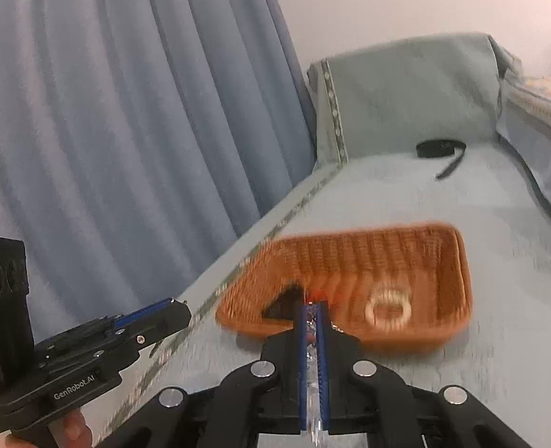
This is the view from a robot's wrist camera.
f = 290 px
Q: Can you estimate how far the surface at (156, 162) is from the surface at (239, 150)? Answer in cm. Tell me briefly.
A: About 31 cm, straight-line.
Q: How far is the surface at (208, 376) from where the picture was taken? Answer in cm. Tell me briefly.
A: It's 34 cm away.
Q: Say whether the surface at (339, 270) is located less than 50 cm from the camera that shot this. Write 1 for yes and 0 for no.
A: 1
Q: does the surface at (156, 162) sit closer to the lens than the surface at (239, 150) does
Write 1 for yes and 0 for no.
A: 1
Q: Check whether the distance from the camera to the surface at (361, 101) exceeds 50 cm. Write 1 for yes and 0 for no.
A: 1
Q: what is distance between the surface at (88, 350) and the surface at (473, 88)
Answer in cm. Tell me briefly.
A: They're about 120 cm apart.
